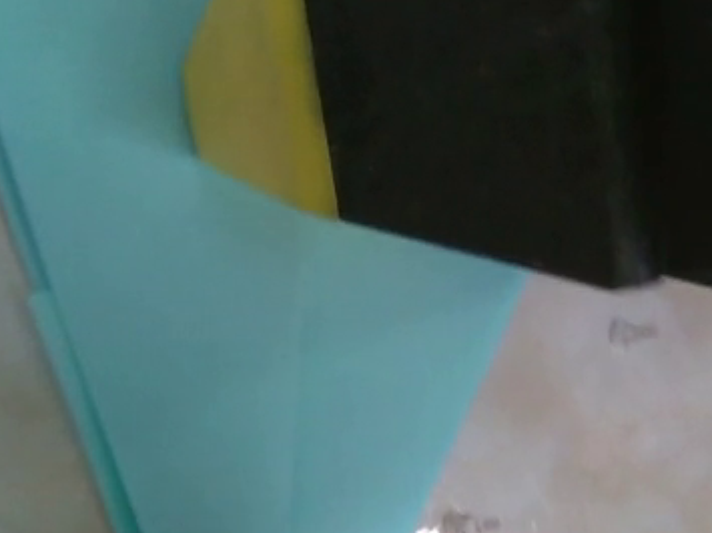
What's the z-distance of the point at column 239, row 355 from the camera?
4.8 in

Answer this for the image: the point at column 522, row 311 closer to the camera than the point at column 291, row 357? (Y/N)
N

depth of the point at column 75, row 51
4.5 in

At what distance from the camera does the point at column 107, row 299 appear?
4.5 in

Estimate the camera's range to the point at column 394, row 347.
5.3 in

How far away from the viewer does the point at column 105, row 227 sit?
4.5 in

